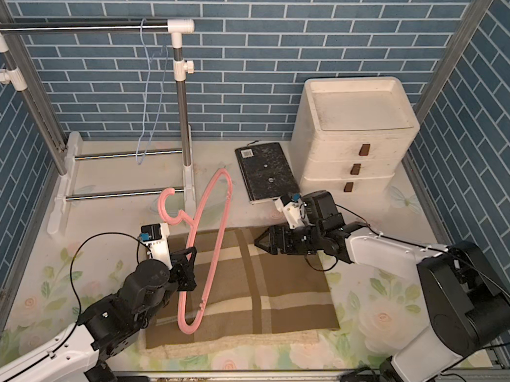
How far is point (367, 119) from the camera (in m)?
0.962
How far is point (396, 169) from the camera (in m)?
1.034
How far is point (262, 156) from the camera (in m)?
1.160
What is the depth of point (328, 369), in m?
0.787
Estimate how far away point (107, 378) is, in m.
0.660
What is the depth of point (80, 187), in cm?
110.6
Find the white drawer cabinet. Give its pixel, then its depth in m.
(352, 135), 0.904 m
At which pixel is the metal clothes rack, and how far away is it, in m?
(66, 154), 1.132 m
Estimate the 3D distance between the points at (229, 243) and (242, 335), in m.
0.226
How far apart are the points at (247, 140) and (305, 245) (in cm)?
53.3
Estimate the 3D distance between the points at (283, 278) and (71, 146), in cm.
77.2
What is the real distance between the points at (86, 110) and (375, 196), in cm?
94.9
